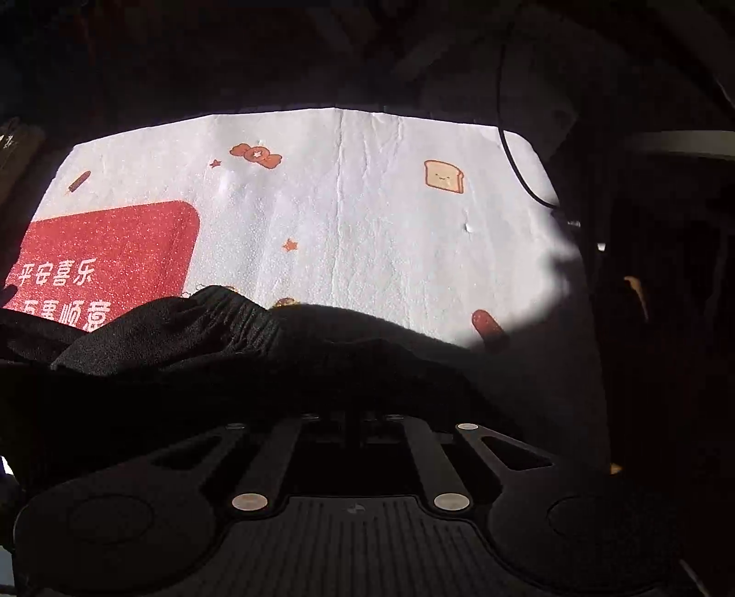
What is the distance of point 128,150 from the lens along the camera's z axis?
30.3 centimetres

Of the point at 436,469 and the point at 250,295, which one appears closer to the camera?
the point at 436,469

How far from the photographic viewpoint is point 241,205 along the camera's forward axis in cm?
27.3

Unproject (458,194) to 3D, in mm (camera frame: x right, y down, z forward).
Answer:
(101, -118, 293)

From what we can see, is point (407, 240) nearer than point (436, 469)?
No

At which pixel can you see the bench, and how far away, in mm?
(367, 220), 273 mm

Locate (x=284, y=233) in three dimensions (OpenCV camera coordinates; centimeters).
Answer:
(-5.2, -7.0, 26.3)

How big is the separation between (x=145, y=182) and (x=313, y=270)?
0.210 m

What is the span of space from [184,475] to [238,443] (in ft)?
0.067

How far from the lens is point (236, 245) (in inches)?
10.07

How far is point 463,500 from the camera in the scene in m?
0.057

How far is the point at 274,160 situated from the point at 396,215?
0.130m

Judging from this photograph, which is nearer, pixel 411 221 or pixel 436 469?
pixel 436 469

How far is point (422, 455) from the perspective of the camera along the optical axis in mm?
76

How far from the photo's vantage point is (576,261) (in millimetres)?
278

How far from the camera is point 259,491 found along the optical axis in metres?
0.060

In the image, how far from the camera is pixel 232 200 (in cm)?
27.4

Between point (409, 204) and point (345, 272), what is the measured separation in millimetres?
91
